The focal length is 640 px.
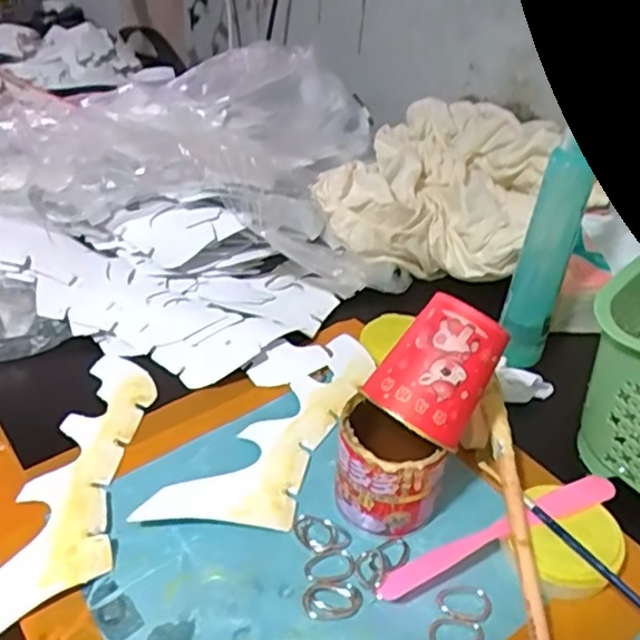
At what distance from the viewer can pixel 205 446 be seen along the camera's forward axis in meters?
0.449

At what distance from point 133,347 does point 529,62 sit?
0.442 m

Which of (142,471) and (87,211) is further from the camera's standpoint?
(87,211)

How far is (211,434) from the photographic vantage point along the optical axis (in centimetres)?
45.7

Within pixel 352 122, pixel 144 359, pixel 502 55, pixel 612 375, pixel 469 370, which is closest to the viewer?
pixel 469 370

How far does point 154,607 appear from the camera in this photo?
35.9cm

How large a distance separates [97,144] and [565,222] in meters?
0.353

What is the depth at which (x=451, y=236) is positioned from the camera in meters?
0.565

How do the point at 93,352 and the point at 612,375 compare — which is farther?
the point at 93,352

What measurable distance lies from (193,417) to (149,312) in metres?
0.108

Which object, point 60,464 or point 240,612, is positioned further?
point 60,464

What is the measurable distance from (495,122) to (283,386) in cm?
33.5

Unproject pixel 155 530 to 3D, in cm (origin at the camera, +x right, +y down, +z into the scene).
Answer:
(-10.1, 12.9, 39.5)

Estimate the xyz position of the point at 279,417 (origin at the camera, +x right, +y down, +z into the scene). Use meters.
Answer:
(-0.029, 0.070, 0.464)

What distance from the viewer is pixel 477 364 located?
35.4 centimetres

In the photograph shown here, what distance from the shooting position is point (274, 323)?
0.511 meters

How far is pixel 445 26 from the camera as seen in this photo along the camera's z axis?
63.6cm

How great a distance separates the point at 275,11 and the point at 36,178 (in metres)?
0.393

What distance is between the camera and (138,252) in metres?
0.559

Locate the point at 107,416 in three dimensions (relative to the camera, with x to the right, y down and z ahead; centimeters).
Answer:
(-14.9, 6.8, 45.3)

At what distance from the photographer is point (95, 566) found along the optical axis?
368 millimetres

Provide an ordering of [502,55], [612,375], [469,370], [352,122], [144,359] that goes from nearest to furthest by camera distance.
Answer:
1. [469,370]
2. [612,375]
3. [144,359]
4. [502,55]
5. [352,122]

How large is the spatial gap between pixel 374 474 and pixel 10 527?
22.7 centimetres
